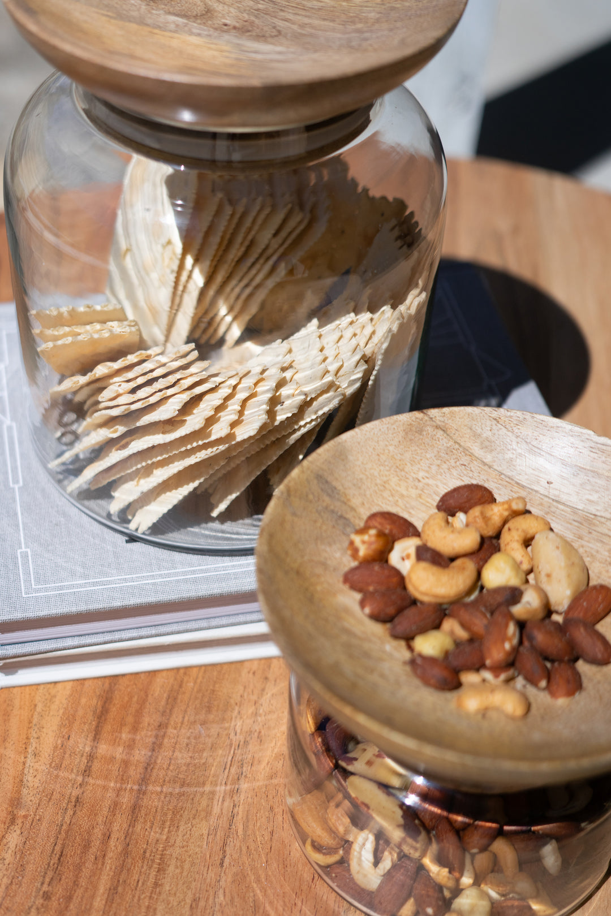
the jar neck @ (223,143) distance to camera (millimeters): 560
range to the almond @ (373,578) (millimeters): 519
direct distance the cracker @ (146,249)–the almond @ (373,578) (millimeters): 189
